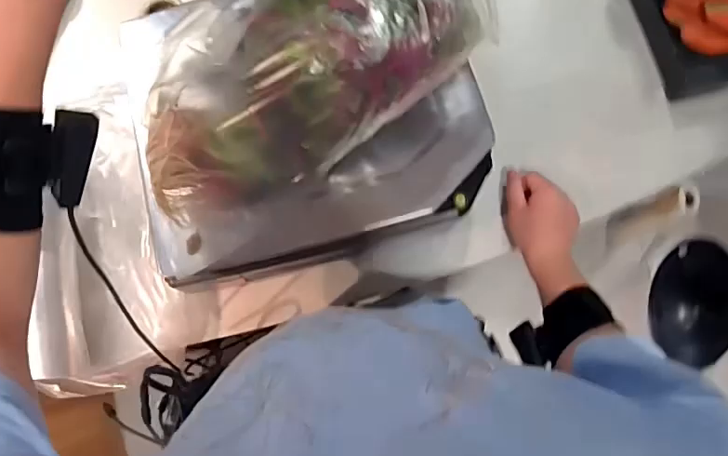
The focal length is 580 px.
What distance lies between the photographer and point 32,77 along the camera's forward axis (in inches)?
11.69

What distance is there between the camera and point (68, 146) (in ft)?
1.15

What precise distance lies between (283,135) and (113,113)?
1.021ft

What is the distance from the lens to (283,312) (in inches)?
26.57

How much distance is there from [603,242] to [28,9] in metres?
1.61

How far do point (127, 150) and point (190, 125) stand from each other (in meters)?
0.25

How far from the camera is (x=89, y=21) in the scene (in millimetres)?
735

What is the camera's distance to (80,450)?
97.1 centimetres

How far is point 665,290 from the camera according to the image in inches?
58.84

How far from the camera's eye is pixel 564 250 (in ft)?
2.06

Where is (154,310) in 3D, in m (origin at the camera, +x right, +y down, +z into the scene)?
(-0.235, 0.099, 0.623)

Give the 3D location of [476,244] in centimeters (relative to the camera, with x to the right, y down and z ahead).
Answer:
(14.2, 2.2, 71.1)

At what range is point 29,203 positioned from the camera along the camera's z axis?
32.9 centimetres

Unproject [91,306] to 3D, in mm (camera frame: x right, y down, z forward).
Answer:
(-335, 107, 659)

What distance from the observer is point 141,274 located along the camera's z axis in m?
0.64
